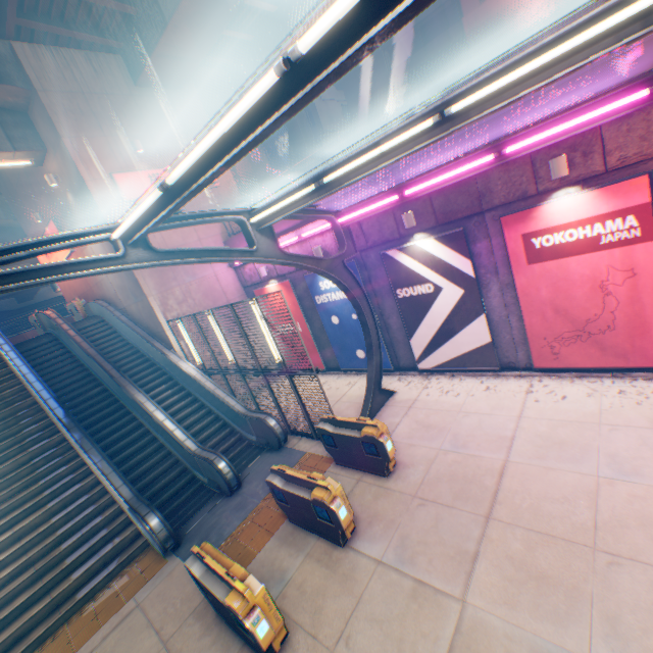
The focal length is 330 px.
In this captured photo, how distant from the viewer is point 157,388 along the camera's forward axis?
1301cm

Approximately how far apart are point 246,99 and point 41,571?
442 inches

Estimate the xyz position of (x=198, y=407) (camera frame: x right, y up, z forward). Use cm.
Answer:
(-492, -312, 1254)

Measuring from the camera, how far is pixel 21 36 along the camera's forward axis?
1128cm

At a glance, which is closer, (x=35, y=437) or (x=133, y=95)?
(x=35, y=437)

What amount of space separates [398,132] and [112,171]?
12.2m

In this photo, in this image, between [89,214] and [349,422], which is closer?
[349,422]

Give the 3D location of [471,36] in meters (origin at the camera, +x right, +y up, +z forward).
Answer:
(10.10, 20.16, 22.67)

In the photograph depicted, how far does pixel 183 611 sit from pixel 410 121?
9713mm

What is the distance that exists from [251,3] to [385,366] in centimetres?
1538

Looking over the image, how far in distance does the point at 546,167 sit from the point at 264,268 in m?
10.3

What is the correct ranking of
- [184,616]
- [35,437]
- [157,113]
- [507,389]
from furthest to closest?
[157,113] → [35,437] → [507,389] → [184,616]

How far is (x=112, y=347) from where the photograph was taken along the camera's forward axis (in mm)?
14477

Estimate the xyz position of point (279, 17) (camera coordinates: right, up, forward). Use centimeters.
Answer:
(-204, 1330, 1407)

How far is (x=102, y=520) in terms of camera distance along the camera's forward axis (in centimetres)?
883

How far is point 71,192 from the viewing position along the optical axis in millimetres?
12953

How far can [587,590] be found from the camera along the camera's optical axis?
453 centimetres

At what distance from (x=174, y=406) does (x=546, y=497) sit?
11.7 metres

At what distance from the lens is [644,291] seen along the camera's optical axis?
705cm

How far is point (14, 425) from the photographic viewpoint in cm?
1052

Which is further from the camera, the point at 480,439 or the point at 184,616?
the point at 480,439

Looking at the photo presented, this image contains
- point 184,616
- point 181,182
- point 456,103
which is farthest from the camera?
point 184,616

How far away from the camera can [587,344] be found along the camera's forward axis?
812 centimetres
